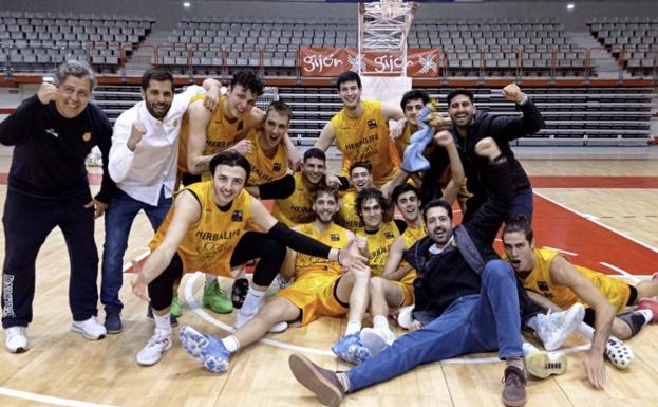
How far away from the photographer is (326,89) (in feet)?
61.8

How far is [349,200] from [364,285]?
133cm

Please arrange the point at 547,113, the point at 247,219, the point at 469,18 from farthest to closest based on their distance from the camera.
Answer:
the point at 469,18 → the point at 547,113 → the point at 247,219

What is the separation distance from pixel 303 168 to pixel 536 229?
353 cm

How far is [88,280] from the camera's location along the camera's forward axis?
12.3 feet

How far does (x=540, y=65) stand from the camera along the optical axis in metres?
18.5

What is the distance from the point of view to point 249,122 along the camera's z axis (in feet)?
15.2

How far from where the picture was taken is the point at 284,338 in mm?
3734

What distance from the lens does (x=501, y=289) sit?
3000 millimetres

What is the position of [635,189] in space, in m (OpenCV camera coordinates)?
(5.35, -0.24, 9.94)

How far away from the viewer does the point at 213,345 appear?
321cm

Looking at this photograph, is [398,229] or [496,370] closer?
[496,370]

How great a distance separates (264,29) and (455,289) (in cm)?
1924

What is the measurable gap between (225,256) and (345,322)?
97cm

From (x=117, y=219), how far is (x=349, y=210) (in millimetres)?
1900

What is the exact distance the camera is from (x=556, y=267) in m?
3.48

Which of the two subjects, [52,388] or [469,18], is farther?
[469,18]

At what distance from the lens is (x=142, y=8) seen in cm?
2277

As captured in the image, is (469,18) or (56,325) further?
(469,18)

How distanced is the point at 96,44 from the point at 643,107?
1812 cm

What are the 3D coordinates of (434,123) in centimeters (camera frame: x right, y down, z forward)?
(78, -59, 420)

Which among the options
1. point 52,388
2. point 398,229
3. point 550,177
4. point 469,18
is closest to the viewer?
point 52,388

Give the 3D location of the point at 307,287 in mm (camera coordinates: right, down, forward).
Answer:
(-152, 602, 4105)
